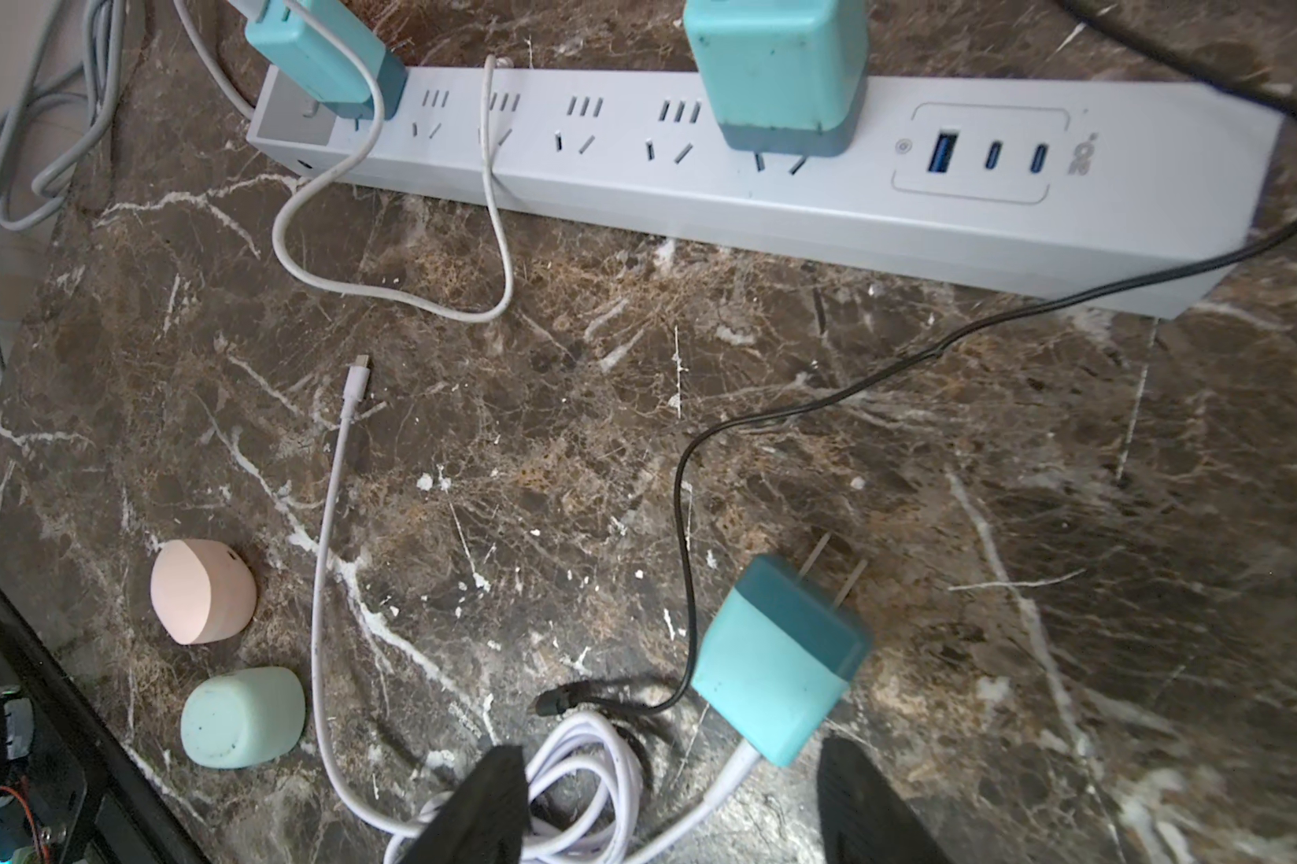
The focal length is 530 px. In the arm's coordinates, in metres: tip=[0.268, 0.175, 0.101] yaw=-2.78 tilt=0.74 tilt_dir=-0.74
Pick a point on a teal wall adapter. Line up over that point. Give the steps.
Teal wall adapter: at (779, 663)
Spot straight below the gripper: (758, 695)
Error right in the image ≈ 0.007 m
Error up in the image ≈ 0.009 m
Image right, in the arm's axes = (cos(yaw), sin(yaw)) = (cos(-2.78), sin(-2.78)) = (-0.935, -0.354)
Image up, in the arm's axes = (-sin(yaw), cos(yaw)) = (0.354, -0.935)
Move = error right * image right + error up * image up = 0.007 * (-0.935, -0.354) + 0.009 * (0.354, -0.935) = (-0.003, -0.011) m
Goal = tip + move = (0.268, 0.175) + (-0.003, -0.011) = (0.265, 0.164) m
Length of the move = sqrt((-0.003)^2 + (-0.011)^2) = 0.011 m
Lined up before the move (within 0.02 m)? 0.011 < 0.02, so yes
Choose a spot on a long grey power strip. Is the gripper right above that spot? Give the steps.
Long grey power strip: at (737, 179)
Spot straight below the gripper: (758, 695)
Error right in the image ≈ -0.002 m
Error up in the image ≈ 0.151 m
Image right, in the arm's axes = (cos(yaw), sin(yaw)) = (cos(-2.78), sin(-2.78)) = (-0.935, -0.354)
Image up, in the arm's axes = (-sin(yaw), cos(yaw)) = (0.354, -0.935)
Move = error right * image right + error up * image up = -0.002 * (-0.935, -0.354) + 0.151 * (0.354, -0.935) = (0.055, -0.140) m
Goal = tip + move = (0.268, 0.175) + (0.055, -0.140) = (0.323, 0.035) m
Length of the move = sqrt(0.055^2 + (-0.140)^2) = 0.150 m
Lined up (within 0.02 m)? 0.150 >= 0.02, so no
